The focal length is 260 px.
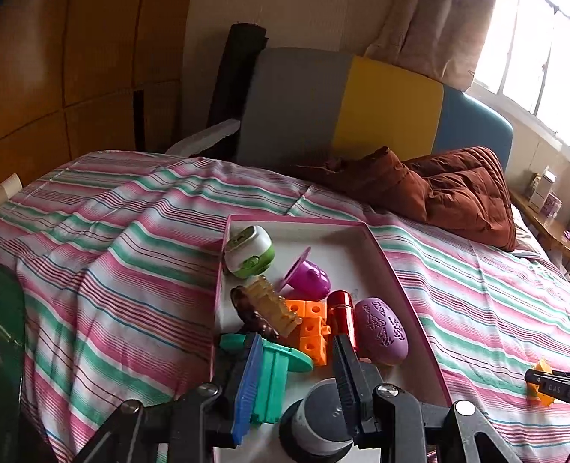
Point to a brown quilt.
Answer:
(439,189)

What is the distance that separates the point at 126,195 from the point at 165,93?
100.3cm

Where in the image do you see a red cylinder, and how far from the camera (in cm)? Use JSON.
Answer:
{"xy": [340, 316], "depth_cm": 22.3}

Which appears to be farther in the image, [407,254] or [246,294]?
[407,254]

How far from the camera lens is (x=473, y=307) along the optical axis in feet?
0.963

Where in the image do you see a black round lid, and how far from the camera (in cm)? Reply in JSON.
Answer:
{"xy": [323, 425], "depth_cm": 11.1}

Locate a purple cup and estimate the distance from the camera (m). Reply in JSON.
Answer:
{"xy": [308, 280], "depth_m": 0.247}

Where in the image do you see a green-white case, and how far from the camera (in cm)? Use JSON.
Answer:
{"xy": [250, 250], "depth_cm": 25.0}

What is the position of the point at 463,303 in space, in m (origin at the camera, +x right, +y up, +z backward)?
(0.249, -0.091, -0.296)

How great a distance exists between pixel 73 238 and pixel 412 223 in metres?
0.574

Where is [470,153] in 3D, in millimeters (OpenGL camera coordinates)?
(535, 255, -614)

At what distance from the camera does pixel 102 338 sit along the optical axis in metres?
0.193

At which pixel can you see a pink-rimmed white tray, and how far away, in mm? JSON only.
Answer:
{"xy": [346, 255], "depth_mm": 334}

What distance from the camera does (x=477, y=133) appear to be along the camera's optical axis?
2.580 ft

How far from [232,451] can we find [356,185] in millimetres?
437

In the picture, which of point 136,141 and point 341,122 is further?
point 136,141

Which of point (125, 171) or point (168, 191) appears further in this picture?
point (125, 171)

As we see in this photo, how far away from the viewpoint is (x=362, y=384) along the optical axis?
0.075 meters

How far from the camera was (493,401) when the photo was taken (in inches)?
6.74

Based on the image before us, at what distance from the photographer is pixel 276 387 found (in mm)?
154

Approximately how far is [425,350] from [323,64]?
1006 millimetres

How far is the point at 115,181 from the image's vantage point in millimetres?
465

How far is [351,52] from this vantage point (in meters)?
0.952
